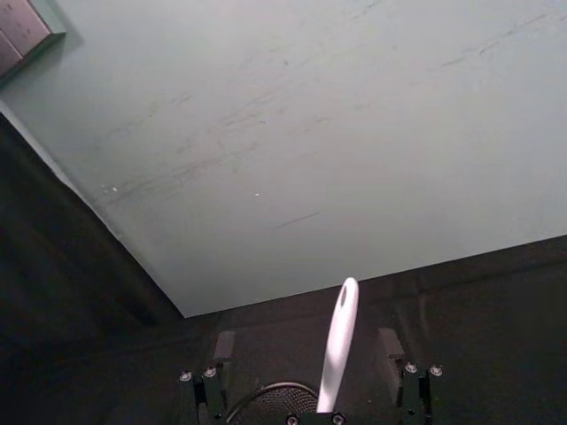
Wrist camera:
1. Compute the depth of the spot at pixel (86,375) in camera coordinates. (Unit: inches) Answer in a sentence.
The spot at pixel (86,375) appears at a camera distance of 21.9 inches.
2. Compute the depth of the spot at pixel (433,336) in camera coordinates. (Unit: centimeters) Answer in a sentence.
The spot at pixel (433,336) is at a depth of 33.2 centimeters.
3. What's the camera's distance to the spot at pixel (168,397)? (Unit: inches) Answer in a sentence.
In camera coordinates, the spot at pixel (168,397) has a depth of 16.7 inches.
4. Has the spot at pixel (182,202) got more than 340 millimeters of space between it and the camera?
yes
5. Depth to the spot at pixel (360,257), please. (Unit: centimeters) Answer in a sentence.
The depth of the spot at pixel (360,257) is 79.9 centimeters.
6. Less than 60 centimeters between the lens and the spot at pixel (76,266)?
no
